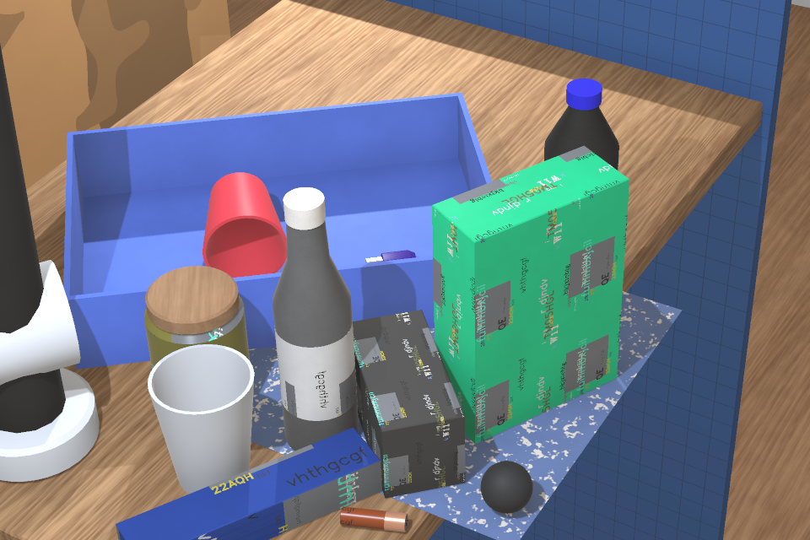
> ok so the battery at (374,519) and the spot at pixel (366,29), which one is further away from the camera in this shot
the spot at pixel (366,29)
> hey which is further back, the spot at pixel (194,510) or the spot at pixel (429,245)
the spot at pixel (429,245)
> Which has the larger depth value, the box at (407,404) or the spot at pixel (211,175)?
the spot at pixel (211,175)
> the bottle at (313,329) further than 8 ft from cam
no
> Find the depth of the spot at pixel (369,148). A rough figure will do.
5 ft
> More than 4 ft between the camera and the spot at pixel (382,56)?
yes
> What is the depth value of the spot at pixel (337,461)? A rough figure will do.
4 ft
